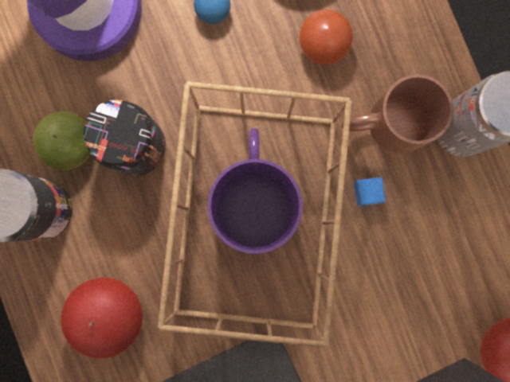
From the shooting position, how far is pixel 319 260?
689 mm

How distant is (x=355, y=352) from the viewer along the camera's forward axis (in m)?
0.689

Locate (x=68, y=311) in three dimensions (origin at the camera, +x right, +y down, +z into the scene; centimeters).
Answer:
(-18.2, 11.8, 62.7)

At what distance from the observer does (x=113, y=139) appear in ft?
1.982

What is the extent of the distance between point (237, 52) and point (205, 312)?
28.6 centimetres

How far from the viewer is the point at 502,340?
2.082 ft

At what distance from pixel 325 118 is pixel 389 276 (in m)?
0.184

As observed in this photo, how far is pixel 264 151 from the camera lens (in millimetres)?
702

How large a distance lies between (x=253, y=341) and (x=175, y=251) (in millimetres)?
127

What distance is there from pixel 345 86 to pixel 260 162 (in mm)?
173

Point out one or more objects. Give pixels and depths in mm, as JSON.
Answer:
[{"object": "ball", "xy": [325, 37], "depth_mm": 654}, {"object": "mug", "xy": [408, 114], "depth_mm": 701}]

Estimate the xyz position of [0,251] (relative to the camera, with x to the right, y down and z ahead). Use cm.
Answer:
(-27.5, 6.6, 69.5)

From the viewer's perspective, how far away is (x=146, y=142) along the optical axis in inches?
23.81

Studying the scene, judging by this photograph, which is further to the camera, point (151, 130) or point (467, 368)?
point (151, 130)

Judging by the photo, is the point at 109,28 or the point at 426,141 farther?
the point at 109,28

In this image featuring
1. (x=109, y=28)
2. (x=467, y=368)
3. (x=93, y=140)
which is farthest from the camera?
(x=109, y=28)

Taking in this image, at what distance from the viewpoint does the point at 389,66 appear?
2.325ft

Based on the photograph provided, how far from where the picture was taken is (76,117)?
2.177ft
